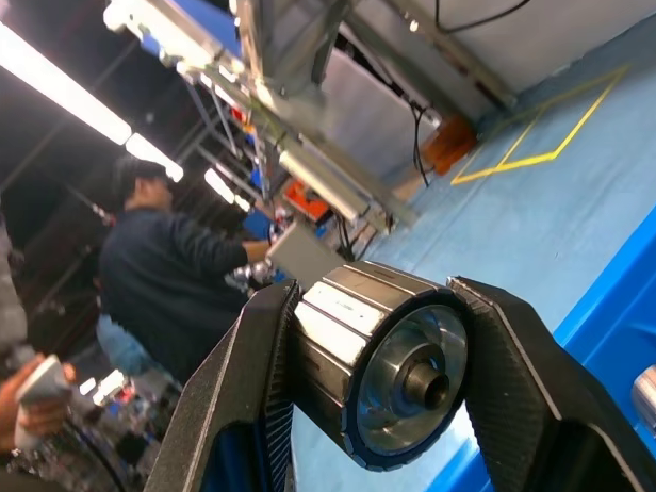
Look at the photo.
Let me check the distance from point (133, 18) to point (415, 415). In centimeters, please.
I'd say 103.1 cm.

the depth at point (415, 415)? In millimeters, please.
79 mm from the camera.

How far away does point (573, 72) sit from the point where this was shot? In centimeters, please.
Around 65.9 cm.

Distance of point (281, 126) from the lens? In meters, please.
The depth is 0.904 m.

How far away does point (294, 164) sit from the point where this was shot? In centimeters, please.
About 93.1 cm from the camera.

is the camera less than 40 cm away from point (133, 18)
no

